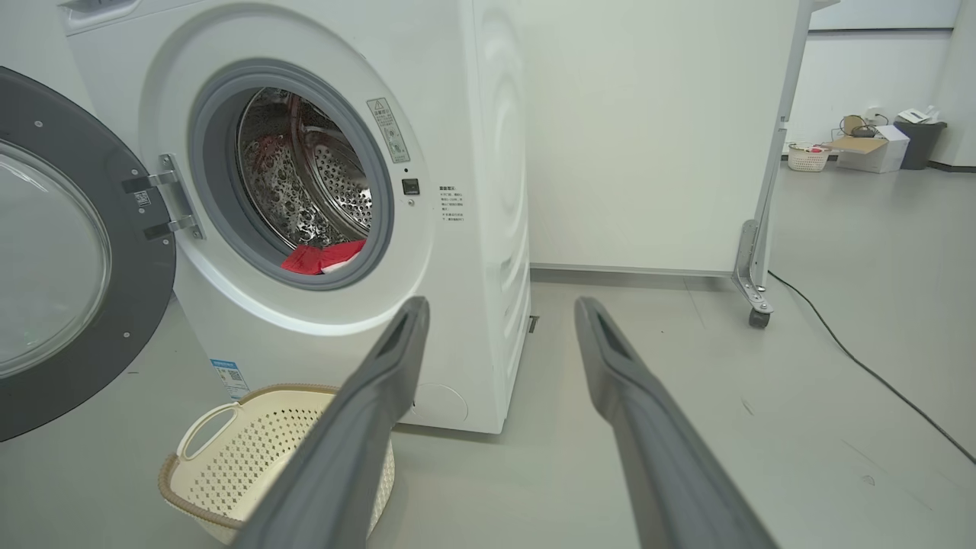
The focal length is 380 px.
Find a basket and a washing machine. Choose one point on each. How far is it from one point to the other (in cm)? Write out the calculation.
Basket: pixel (215, 481), depth ≈ 51.3 cm
Washing machine: pixel (306, 124), depth ≈ 66.7 cm
Gap across the image ≈ 55.6 cm
Depth gap = 66.7 − 51.3 = 15.4 cm
Distance = √(gap across the image² + depth gap²) = √(55.6² + 15.4²) = 57.7 cm
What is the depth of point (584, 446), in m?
0.597
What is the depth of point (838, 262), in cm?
105.4
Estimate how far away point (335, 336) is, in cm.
57.8
